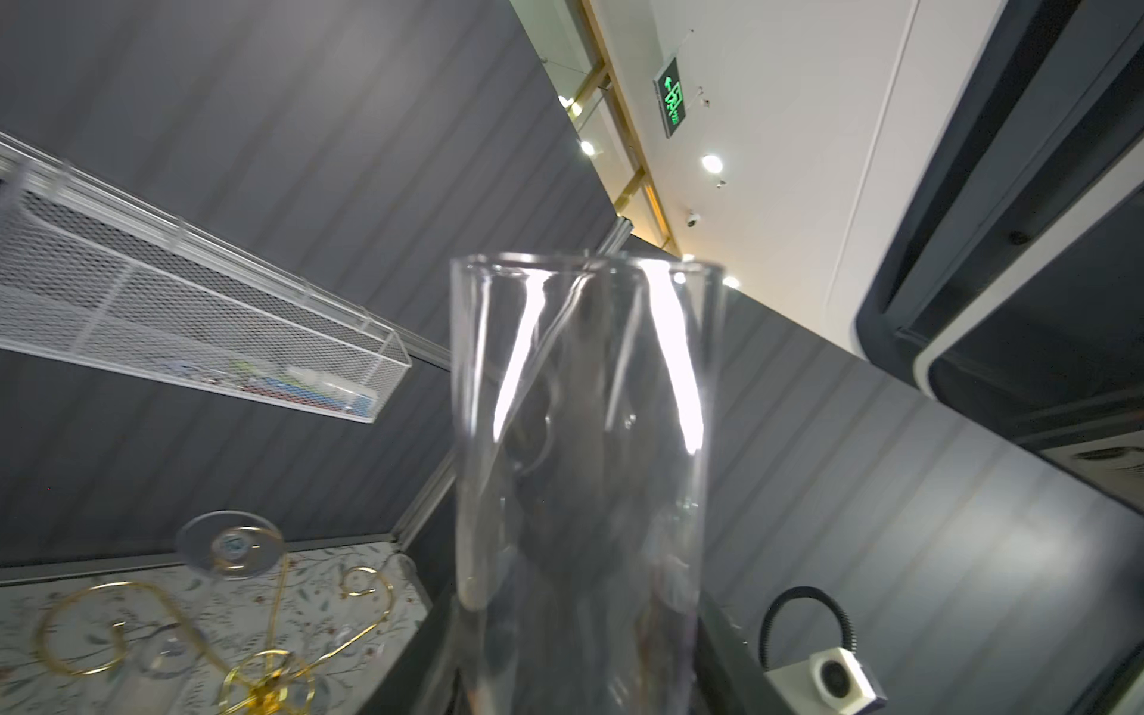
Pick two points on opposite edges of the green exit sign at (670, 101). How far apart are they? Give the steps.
Real size ≈ 29.5 cm
Endpoints: (665, 68), (676, 130)
Size in the image = √((676 − 665)² + (130 − 68)²) = 63 px
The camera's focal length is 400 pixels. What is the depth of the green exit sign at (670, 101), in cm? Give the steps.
Depth = focal length × real size / size in the image = 400 × 29.5 / 63 = 187.3 cm
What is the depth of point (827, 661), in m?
0.316
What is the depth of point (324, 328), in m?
0.580
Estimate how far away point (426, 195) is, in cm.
62.9
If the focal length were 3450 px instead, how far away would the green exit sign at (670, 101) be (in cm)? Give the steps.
Depth = focal length × real size / size in the image = 3450 × 29.5 / 63 = 1615.5 cm
